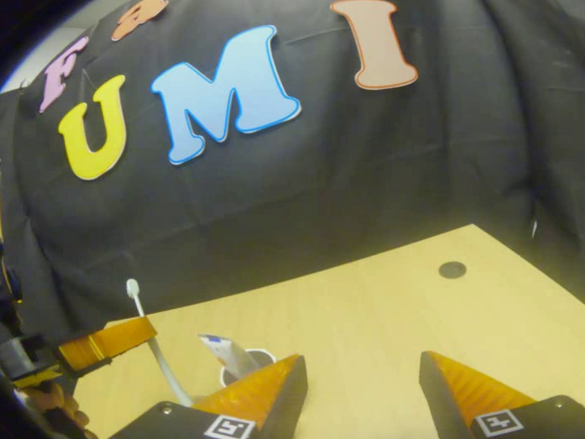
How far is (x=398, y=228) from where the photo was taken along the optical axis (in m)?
0.65

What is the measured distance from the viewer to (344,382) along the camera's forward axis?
30.1 cm

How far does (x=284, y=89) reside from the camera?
1.783 feet

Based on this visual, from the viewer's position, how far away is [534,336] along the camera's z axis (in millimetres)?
224

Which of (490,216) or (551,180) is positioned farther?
(490,216)

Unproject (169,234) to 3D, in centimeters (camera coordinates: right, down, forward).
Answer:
(-34.5, 3.9, 69.6)

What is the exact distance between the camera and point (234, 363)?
0.25m

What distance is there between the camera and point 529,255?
0.56 m

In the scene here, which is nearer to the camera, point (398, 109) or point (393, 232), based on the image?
point (398, 109)

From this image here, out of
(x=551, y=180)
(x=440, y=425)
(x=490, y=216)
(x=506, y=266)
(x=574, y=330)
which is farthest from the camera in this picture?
(x=490, y=216)

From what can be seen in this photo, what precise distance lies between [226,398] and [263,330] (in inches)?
15.81

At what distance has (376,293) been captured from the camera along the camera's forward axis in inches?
18.43

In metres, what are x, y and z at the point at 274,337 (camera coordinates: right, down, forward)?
(-0.041, 0.233, 0.439)

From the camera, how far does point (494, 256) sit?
1.393 ft

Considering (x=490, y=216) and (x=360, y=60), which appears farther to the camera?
(x=490, y=216)

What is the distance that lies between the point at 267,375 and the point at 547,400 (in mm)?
129

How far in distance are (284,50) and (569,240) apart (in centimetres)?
85.9

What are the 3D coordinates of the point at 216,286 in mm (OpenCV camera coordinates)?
(-223, 208, 730)

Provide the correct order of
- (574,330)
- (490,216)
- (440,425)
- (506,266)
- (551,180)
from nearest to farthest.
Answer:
(440,425) < (574,330) < (506,266) < (551,180) < (490,216)

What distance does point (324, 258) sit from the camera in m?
0.67

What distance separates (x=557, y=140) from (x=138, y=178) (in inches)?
41.76

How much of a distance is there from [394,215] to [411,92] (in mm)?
352

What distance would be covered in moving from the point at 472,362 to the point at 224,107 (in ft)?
2.39
